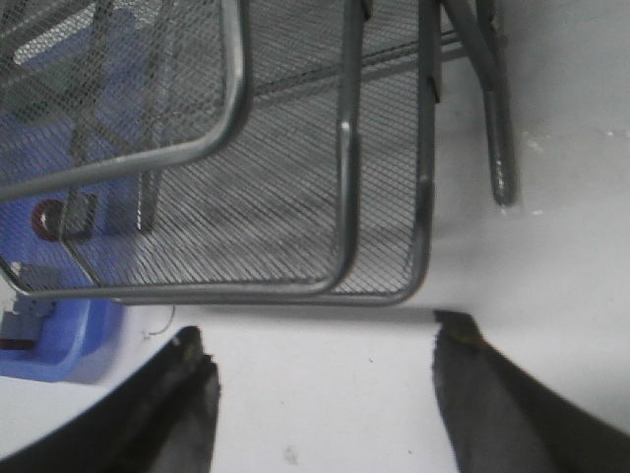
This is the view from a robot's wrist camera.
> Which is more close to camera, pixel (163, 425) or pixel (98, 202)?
pixel (163, 425)
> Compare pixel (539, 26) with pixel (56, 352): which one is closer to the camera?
pixel (539, 26)
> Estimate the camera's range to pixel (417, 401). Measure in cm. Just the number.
24.1
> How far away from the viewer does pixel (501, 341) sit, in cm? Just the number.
22.7
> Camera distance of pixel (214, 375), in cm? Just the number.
12.0
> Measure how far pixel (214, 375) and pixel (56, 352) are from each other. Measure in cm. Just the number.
36.9
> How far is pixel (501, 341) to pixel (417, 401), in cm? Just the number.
5.1
